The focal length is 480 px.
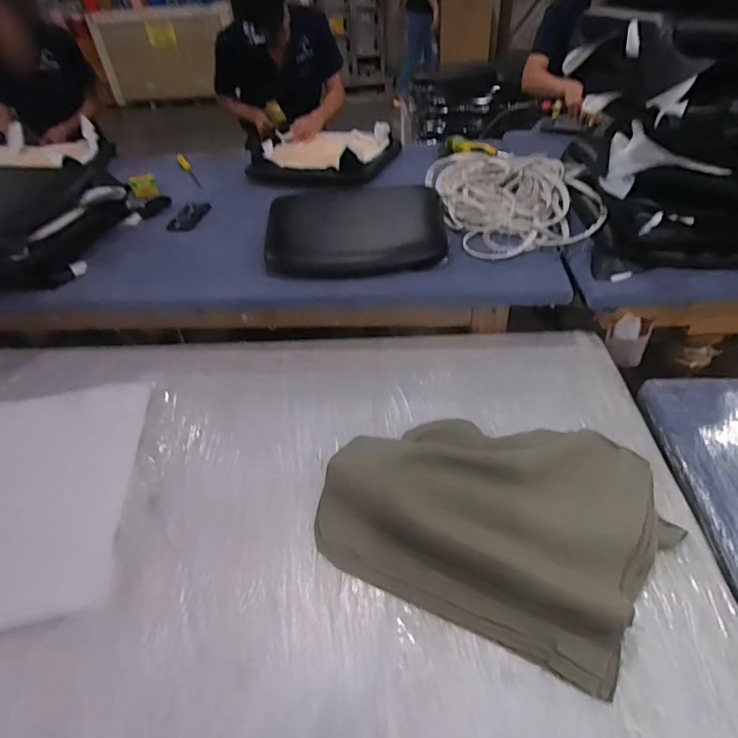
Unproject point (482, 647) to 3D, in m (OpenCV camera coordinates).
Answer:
(0.157, 0.384, 0.663)

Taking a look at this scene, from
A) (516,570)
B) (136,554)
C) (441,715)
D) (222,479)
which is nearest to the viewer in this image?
(441,715)

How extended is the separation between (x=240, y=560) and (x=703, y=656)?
667mm

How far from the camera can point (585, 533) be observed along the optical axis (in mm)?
722

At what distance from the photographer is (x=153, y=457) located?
2.989 ft

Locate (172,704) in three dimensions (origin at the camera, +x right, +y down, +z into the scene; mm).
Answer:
(-263, 449, 642)

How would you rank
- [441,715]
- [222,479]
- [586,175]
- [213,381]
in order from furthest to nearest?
[586,175] > [213,381] > [222,479] > [441,715]

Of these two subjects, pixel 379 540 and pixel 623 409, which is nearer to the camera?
pixel 379 540

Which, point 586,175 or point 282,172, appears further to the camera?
point 282,172

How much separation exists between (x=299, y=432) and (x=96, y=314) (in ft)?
2.13

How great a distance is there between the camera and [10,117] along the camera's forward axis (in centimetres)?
180.6

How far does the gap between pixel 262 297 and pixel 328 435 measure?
17.31 inches

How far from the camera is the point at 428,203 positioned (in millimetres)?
1345

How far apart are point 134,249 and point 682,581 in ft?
4.38

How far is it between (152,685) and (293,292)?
831mm

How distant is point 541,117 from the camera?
5.660ft

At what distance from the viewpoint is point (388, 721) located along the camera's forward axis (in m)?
0.61

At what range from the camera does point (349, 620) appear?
70.4 centimetres

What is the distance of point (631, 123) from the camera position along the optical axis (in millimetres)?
1023

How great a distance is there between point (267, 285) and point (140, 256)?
1.112 feet

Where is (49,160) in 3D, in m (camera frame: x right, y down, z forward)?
(-1.048, -0.685, 1.560)

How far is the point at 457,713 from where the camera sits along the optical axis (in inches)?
24.01

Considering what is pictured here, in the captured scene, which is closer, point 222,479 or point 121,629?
point 121,629
